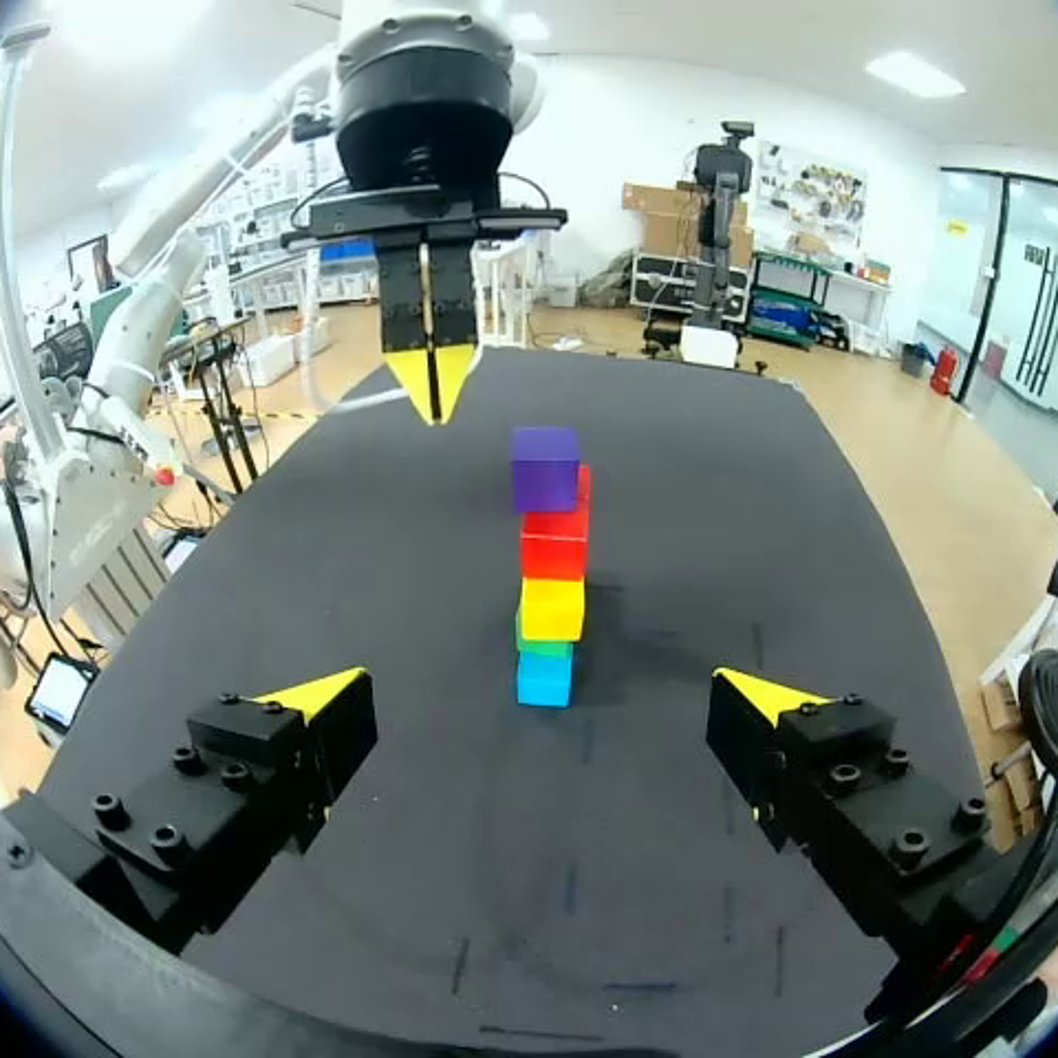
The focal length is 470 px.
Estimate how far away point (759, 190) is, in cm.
297.4
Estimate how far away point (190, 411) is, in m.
2.257
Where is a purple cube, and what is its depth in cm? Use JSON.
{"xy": [543, 468], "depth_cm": 20.6}
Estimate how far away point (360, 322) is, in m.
3.410
